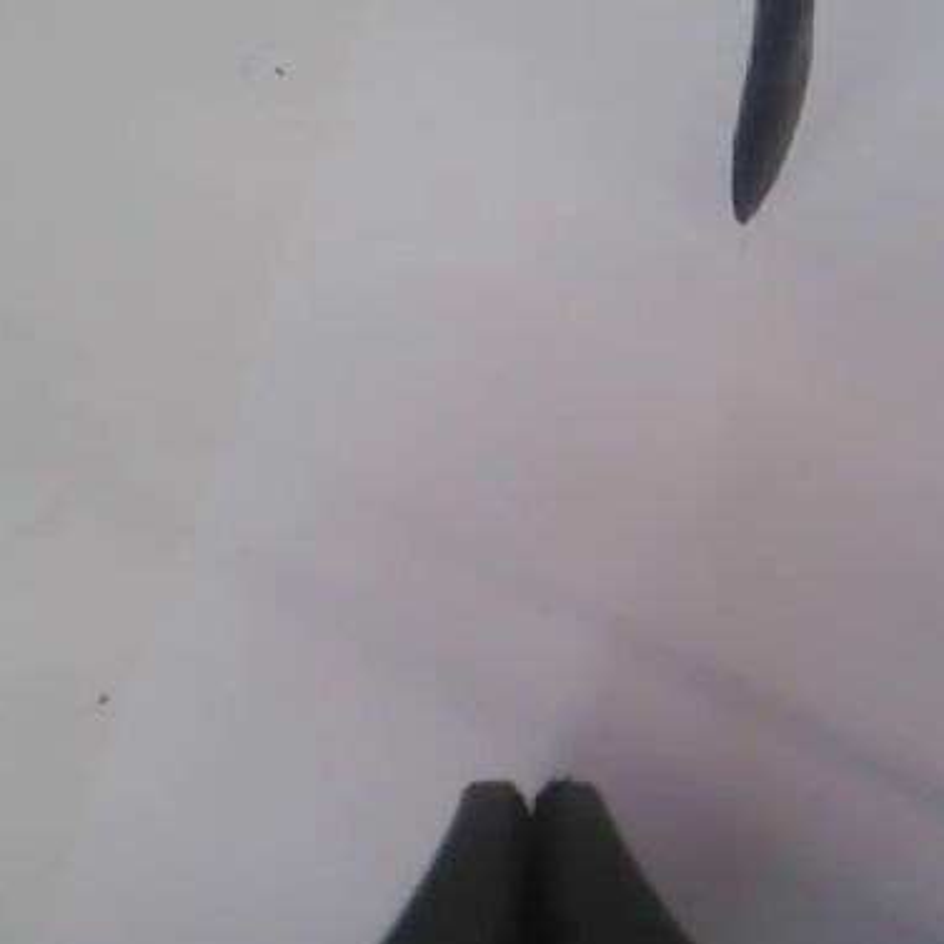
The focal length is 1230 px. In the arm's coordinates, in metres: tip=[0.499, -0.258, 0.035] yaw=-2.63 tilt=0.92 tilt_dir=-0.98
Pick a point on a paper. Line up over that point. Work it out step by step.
Paper: pixel (441, 451)
Going straight down, the gripper lands at: (540, 910)
Error right in the image ≈ -0.012 m
Error up in the image ≈ 0.058 m
Image right, in the arm's axes = (cos(yaw), sin(yaw)) = (cos(-2.63), sin(-2.63)) = (-0.872, -0.490)
Image up, in the arm's axes = (-sin(yaw), cos(yaw)) = (0.490, -0.872)
Move = error right × image right + error up × image up = -0.012 × (-0.872, -0.490) + 0.058 × (0.490, -0.872) = (0.039, -0.045) m
Goal = tip + move = (0.499, -0.258) + (0.039, -0.045) = (0.538, -0.303) m
Length of the move = √(0.039² + (-0.045)²) = 0.060 m
Lined up already (within 0.02 m)? 0.060 ≥ 0.02, so no
